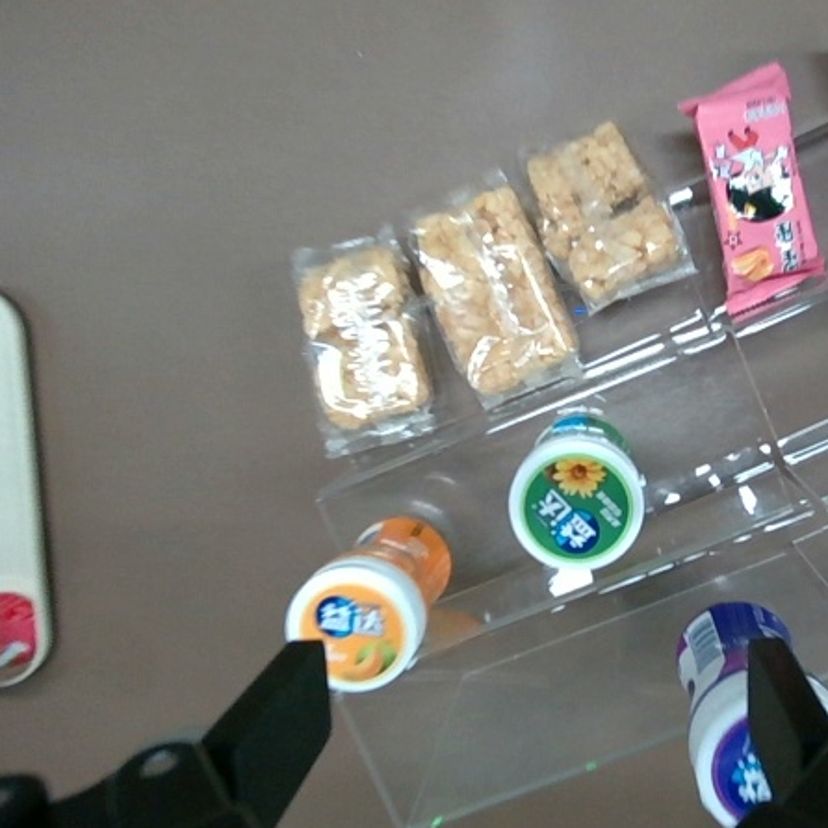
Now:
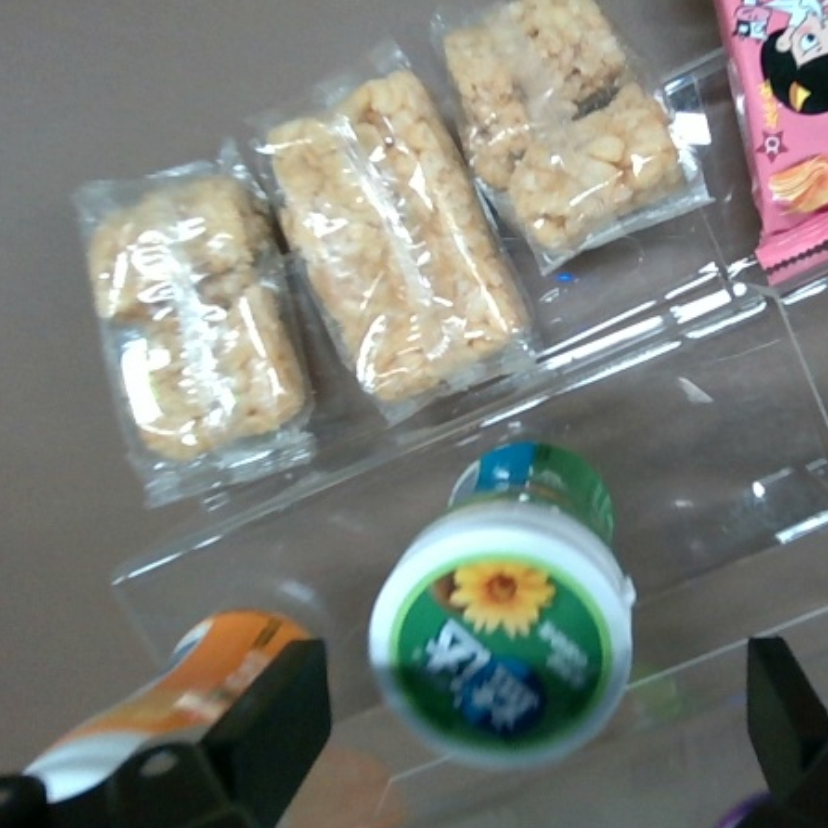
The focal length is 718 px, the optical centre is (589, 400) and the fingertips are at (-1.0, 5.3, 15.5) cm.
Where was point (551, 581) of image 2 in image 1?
[604, 469]
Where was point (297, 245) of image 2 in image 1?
[430, 292]
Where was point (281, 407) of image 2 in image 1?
[418, 395]
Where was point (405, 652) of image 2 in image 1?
[528, 505]
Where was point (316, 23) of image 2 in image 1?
[442, 148]
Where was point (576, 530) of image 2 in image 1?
[616, 448]
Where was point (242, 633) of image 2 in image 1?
[403, 528]
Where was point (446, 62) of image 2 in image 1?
[529, 179]
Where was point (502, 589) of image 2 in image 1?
[579, 472]
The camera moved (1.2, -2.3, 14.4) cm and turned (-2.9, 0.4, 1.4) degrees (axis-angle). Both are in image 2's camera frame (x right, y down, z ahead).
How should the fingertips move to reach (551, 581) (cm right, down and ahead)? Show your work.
Match in image 1: (604, 469)
Lens distortion: small
With the camera's turn undone = (604, 469) rotated by (2.9, -0.4, -1.4) degrees = (600, 432)
Disparity in y = 432 - 581 = -149 px
Pixels from centre = 432 - 400 = 32 px
Depth = (focal length · move down - pixels from centre · move ahead) / disparity = (718 · (-2.3) - 32 · 14.4) / (-149) = (-1651.4 - 460.8) / (-149) = -2112.2 / (-149) = 14.2 cm
Right of the camera = (x - centre x) · depth / focal length = (551 - 589) · 14.2 / 718 = -0.8 cm
Down from the camera = (y - centre y) · depth / focal length = (581 - 400) · 14.2 / 718 = 3.6 cm
From the fingertips = (right, down, depth) - fingertips = (-0.8, 3.6, 14.2) - (-1.0, 5.3, 15.5) = (0.2, -1.7, -1.3) cm
Would closing now pinch that exact spot? no
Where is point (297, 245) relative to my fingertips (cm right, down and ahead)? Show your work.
Match in image 1: (430, 292)
Lens distortion: small
With the camera's turn undone = (430, 292) rotated by (2.9, -0.4, -1.4) degrees = (420, 258)
Disparity in x = 420 - 297 = 123 px
Pixels from centre = 420 - 589 = -169 px
Depth = (focal length · move right - pixels from centre · move ahead) / disparity = (718 · 1.2 - (-169) · 14.4) / 123 = (861.6 - (-2433.6)) / 123 = 3295.2 / 123 = 26.8 cm
Right of the camera = (x - centre x) · depth / focal length = (297 - 589) · 26.8 / 718 = -10.9 cm
Down from the camera = (y - centre y) · depth / focal length = (245 - 400) · 26.8 / 718 = -5.8 cm
From the fingertips = (right, down, depth) - fingertips = (-10.9, -5.8, 26.8) - (-1.0, 5.3, 15.5) = (-9.9, -11.1, 11.3) cm
Would closing now pinch that exact spot? no
